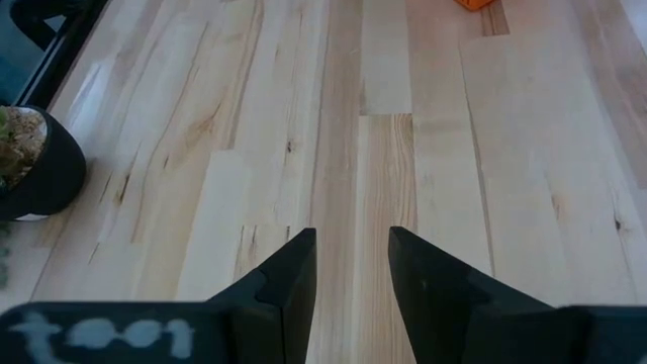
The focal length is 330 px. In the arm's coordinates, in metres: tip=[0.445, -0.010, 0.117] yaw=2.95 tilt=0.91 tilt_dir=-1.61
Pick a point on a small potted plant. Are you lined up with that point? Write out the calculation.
Small potted plant: pixel (41, 155)
Where the gripper would land if lowered vertically: (376, 310)
Offset right in the picture ≈ -0.250 m
Offset up in the picture ≈ 0.112 m
Picture right, in the arm's axes = (cos(yaw), sin(yaw)) = (cos(2.95), sin(2.95)) = (-0.982, 0.190)
Picture up, in the arm's axes = (-sin(yaw), cos(yaw)) = (-0.190, -0.982)
Move = offset right × picture right + offset up × picture up = -0.250 × (-0.982, 0.190) + 0.112 × (-0.190, -0.982) = (0.224, -0.157) m
Target = tip + move = (0.445, -0.010) + (0.224, -0.157) = (0.669, -0.167) m
Distance to move = √(0.224² + (-0.157)²) = 0.274 m
Lined up (within 0.02 m)? 0.274 ≥ 0.02, so no
